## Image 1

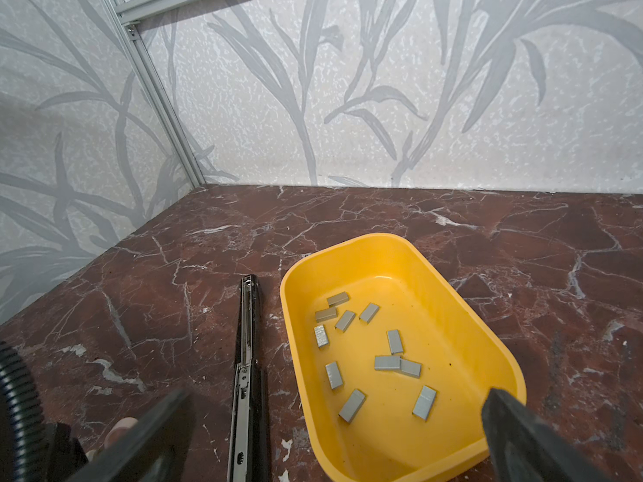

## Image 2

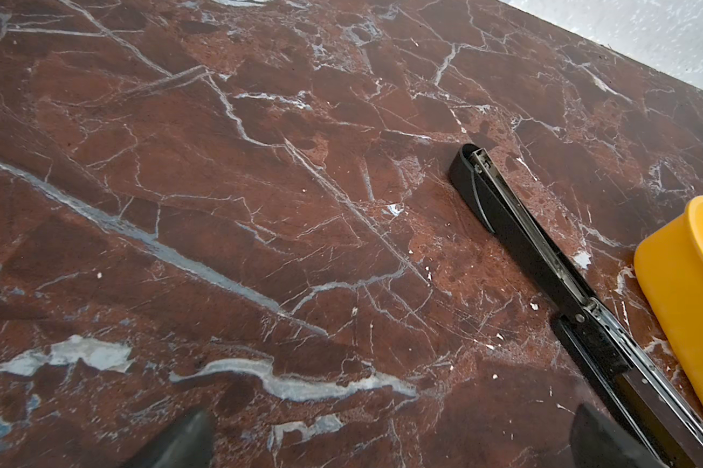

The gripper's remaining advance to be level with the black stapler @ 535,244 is 6.5 inches.
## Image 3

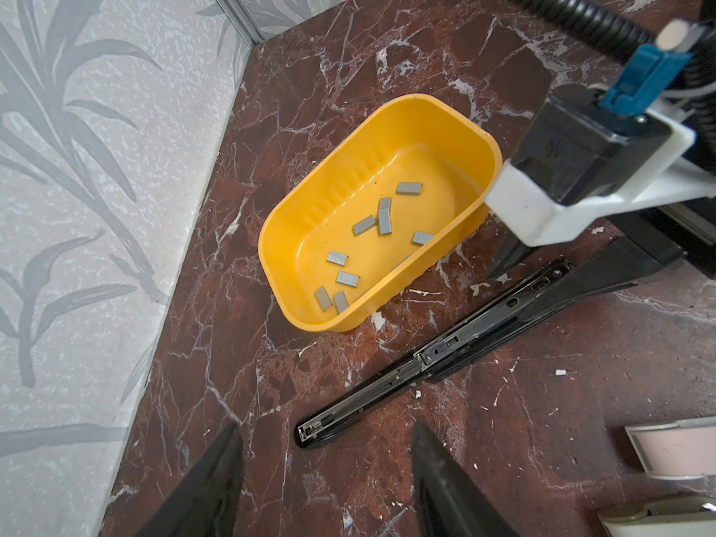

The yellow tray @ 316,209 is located 12.5 inches from the end effector's fingertips.
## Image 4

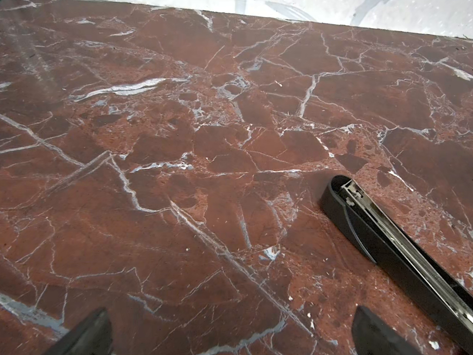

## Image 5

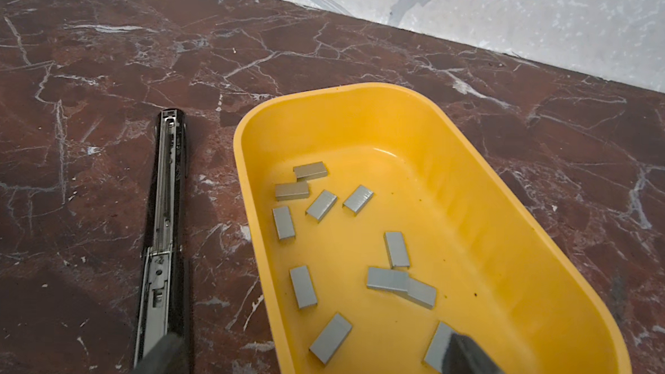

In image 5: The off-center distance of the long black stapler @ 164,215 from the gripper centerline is 4.0 inches left.
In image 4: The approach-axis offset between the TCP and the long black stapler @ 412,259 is 2.6 inches.
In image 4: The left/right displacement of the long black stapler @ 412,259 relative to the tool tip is 5.1 inches right.
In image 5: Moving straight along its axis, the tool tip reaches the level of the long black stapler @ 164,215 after 6.2 inches.
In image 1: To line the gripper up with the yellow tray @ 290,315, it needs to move 1.7 inches left.
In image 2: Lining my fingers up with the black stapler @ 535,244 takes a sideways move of 4.3 inches right.
